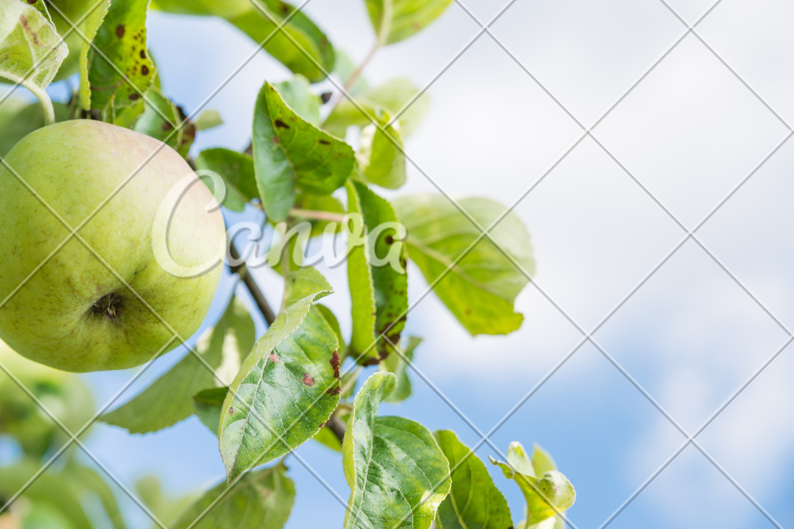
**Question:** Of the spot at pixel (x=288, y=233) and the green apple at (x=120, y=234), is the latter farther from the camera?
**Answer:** No

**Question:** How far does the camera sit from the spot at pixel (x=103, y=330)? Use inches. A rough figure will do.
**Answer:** Approximately 11 in

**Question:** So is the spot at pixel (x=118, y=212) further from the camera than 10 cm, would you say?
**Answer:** Yes

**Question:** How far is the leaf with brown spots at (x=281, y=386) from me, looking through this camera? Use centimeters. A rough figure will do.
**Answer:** Approximately 25 cm

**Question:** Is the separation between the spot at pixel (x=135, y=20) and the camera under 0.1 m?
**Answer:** No

